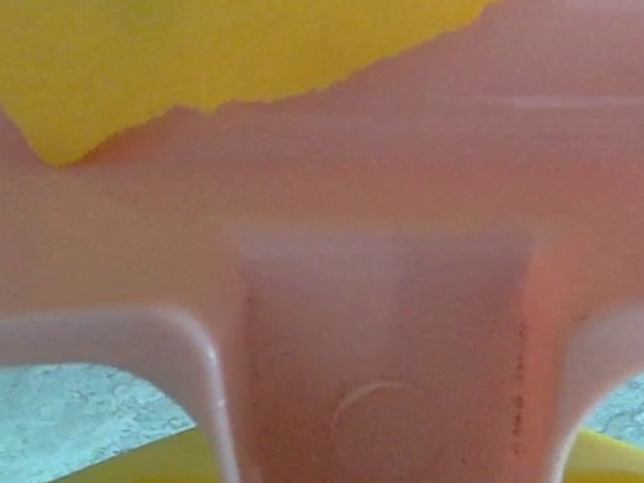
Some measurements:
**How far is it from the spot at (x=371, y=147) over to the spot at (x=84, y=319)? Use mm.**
32 millimeters

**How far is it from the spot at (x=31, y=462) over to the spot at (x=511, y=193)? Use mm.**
136 millimeters

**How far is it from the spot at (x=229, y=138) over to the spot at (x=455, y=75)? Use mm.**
24 millimeters

